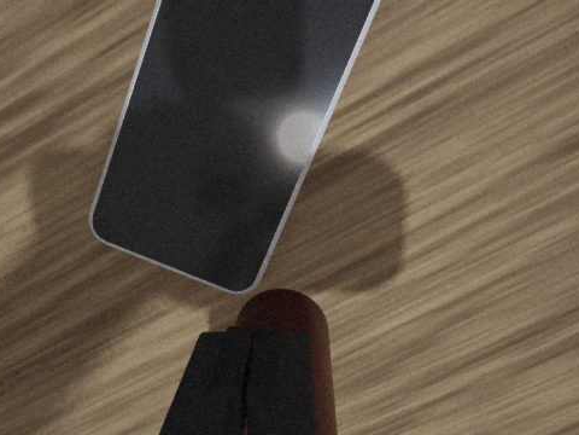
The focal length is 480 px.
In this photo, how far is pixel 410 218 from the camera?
0.186 m

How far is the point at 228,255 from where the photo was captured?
7.24 inches

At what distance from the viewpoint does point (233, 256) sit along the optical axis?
0.603 feet

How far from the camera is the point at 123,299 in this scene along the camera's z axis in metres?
0.199

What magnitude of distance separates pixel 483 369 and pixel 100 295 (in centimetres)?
16.1

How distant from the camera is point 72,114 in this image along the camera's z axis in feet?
0.594

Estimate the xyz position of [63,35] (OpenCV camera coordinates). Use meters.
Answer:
(-0.081, -0.065, 0.174)

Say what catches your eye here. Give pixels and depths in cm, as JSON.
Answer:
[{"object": "phone", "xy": [223, 131], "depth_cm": 17.2}]

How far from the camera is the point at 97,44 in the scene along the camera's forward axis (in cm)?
17.4

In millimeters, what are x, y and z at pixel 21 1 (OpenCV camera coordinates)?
(-95, -76, 172)

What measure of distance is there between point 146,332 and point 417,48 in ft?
0.504

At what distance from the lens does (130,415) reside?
21.3 cm

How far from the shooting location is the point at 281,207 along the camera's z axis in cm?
17.8

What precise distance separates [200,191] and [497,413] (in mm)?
156

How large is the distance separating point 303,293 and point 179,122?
8.1cm
